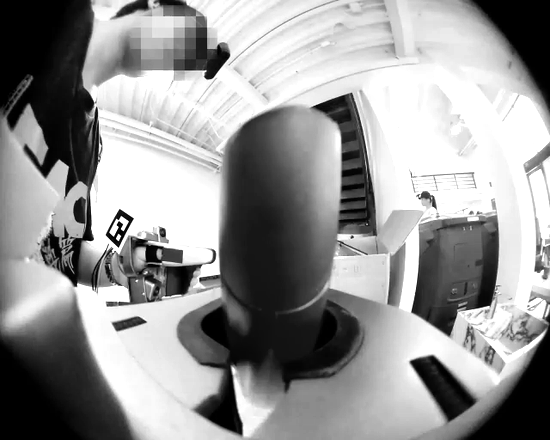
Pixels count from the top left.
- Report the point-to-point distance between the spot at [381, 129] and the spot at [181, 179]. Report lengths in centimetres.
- roughly 287 cm
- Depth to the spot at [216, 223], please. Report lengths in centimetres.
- roughly 255 cm
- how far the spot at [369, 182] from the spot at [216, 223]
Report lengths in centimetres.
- roughly 322 cm
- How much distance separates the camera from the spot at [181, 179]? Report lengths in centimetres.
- roughly 202 cm
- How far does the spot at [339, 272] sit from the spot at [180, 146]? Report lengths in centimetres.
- roughly 265 cm
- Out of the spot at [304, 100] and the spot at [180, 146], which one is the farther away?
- the spot at [180, 146]
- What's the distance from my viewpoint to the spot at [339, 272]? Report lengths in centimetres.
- roughly 65 cm
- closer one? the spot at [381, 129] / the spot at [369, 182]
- the spot at [381, 129]
